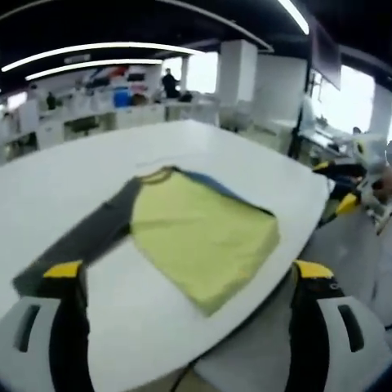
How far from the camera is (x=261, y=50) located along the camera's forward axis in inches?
136.56

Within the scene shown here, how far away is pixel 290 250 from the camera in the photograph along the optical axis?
0.347 meters

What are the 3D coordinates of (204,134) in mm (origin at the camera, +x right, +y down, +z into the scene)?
(56, -382, 1033)

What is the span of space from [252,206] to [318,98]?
5.798ft

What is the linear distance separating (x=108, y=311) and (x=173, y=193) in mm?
341

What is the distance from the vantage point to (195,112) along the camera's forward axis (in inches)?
96.67

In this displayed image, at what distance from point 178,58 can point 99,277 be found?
22.824 ft

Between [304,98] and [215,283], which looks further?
[304,98]

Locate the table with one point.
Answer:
(18,196)

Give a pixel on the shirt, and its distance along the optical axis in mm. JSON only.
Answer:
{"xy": [198, 233], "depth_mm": 368}

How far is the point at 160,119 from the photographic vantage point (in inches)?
98.09

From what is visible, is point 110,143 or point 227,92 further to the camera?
point 227,92

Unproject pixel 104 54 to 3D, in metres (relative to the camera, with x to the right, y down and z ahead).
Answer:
(-3.054, -4.829, 3.840)

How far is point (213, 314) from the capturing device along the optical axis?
8.99 inches

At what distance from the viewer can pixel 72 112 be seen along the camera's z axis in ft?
5.559

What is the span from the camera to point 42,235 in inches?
11.35

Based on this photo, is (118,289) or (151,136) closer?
(118,289)

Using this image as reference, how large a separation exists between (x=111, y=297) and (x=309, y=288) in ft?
0.925

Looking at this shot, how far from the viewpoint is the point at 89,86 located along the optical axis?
426.9cm
